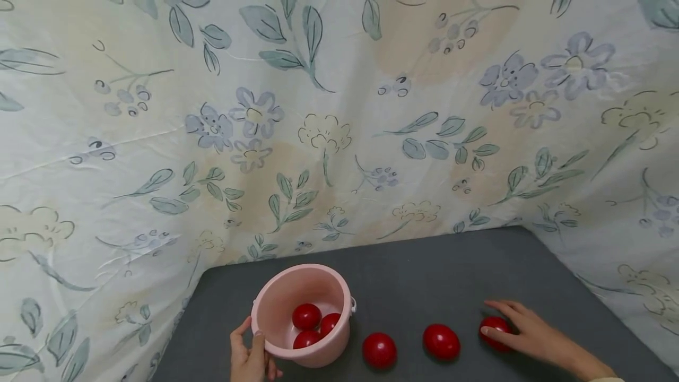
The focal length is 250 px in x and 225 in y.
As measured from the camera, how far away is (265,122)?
47.3 cm

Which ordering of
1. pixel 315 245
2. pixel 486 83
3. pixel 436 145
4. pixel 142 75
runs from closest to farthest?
pixel 142 75 < pixel 486 83 < pixel 436 145 < pixel 315 245

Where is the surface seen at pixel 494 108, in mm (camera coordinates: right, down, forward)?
(325, -191, 517)

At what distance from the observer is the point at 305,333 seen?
0.552m

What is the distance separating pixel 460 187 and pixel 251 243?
610 mm

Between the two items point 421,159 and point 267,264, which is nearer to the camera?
point 421,159

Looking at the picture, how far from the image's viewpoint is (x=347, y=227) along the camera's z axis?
71.7 cm

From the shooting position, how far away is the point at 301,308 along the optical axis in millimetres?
590

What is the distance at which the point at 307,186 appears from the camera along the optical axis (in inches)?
23.15

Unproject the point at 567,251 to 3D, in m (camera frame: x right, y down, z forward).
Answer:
(0.557, 0.162, 0.602)

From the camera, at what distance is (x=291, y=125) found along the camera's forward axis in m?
0.510

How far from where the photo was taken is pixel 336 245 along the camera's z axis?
2.516 feet

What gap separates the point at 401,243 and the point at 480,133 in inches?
16.02

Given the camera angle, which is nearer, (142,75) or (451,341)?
(142,75)

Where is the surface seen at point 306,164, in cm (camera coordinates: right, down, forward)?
(-6.9, -6.6, 55.0)

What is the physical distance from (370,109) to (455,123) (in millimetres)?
184

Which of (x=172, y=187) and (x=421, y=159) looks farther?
(x=421, y=159)

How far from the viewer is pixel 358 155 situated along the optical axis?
56.7 cm

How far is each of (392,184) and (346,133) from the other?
0.647 feet

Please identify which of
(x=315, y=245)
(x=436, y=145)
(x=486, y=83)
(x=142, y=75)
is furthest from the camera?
(x=315, y=245)

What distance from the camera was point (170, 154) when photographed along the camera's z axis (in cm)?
47.7

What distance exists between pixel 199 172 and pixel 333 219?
1.165ft

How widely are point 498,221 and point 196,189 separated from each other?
2.690ft
